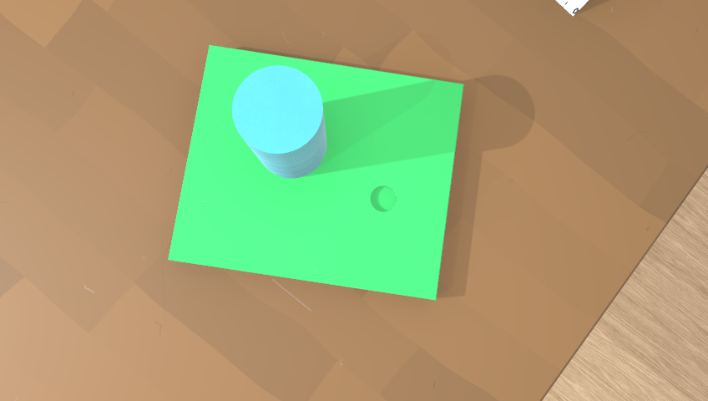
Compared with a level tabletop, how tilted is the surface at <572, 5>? 48 degrees
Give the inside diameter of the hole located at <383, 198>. 1.4cm
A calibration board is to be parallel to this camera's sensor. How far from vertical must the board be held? 83 degrees
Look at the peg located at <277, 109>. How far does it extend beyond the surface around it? 6.5cm
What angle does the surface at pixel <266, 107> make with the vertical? 90 degrees
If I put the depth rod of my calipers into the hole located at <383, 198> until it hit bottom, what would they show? 0.3cm
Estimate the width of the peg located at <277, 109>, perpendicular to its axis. 3.8cm
